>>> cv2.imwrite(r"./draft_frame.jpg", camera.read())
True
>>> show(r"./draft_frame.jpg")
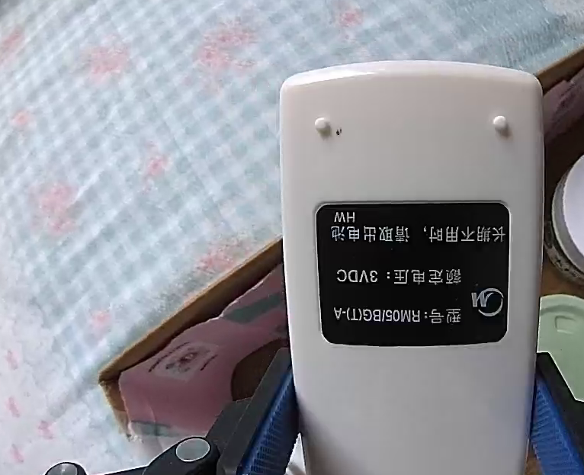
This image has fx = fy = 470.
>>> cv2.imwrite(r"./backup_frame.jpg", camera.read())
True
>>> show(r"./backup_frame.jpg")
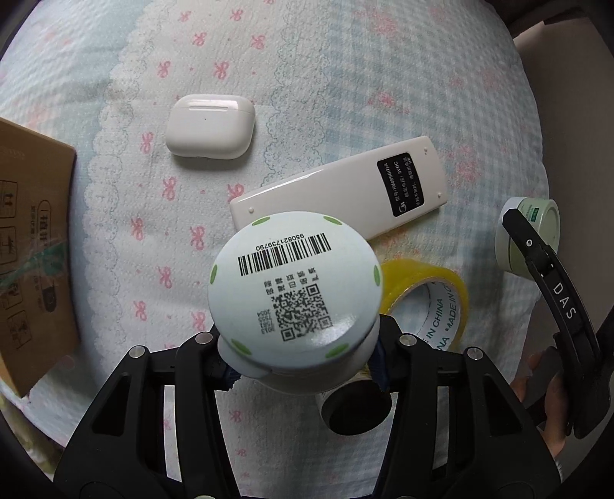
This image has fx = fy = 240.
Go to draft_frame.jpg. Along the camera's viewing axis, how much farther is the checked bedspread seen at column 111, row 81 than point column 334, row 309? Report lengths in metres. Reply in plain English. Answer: Estimated 0.238 meters.
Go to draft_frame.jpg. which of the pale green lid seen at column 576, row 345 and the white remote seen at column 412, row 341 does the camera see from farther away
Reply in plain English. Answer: The pale green lid is more distant.
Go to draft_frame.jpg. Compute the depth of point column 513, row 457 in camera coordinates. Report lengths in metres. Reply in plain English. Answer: Approximately 0.094 meters.
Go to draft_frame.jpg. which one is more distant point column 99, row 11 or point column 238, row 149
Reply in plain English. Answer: Point column 99, row 11 lies farther out.
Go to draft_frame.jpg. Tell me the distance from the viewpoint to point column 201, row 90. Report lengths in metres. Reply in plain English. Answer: It's about 0.312 meters away.
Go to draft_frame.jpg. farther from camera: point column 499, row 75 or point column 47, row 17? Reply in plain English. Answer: point column 47, row 17
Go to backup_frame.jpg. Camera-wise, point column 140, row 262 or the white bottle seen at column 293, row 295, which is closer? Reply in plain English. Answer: It looks like the white bottle seen at column 293, row 295 is nearer.
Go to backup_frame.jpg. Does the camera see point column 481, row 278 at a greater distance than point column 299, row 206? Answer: Yes
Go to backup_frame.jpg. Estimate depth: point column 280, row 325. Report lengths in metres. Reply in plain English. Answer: It's about 0.064 meters away.
